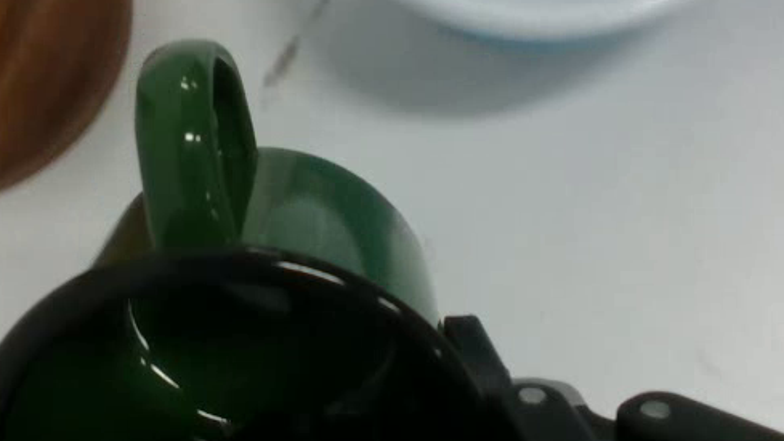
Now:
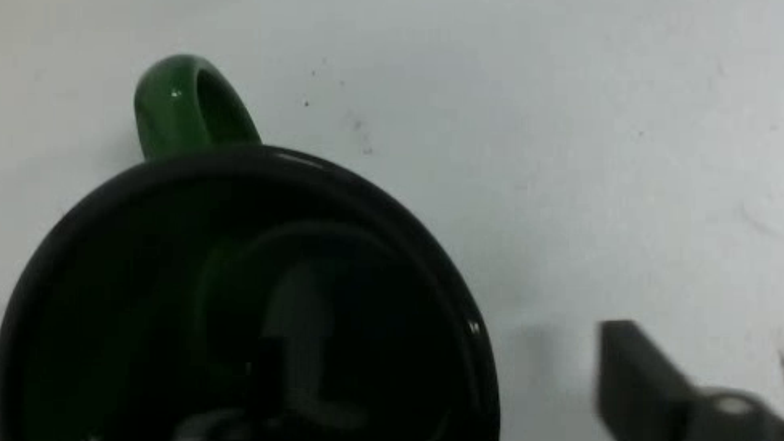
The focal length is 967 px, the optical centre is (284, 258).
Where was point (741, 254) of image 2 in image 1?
[692, 387]
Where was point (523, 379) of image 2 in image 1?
out of view
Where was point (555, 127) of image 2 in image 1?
[571, 273]
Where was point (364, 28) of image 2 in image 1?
[444, 180]
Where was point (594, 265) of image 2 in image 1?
[585, 377]
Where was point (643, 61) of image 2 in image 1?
[639, 239]
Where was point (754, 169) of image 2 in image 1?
[708, 327]
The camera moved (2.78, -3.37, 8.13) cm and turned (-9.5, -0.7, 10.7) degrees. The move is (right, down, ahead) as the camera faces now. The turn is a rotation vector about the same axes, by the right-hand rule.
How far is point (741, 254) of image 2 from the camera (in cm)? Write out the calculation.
Match in image 1: (692, 387)
Lens distortion: small
With the camera's turn undone = (692, 387) rotated by (9.5, 0.7, -10.7) degrees = (707, 148)
Shift in y = 148 - 254 = -106 px
Pixels from centre = 148 - 258 = -110 px
Depth = (focal length · move down - pixels from centre · move ahead) / shift = (967 · (-3.37) - (-110) · 8.13) / (-106) = (-3258.79 - (-894.3)) / (-106) = -2364.49 / (-106) = 22.3 cm
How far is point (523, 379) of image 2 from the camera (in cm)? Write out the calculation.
Match in image 1: out of view, so can't triangulate
Depth ≈ 23.2 cm
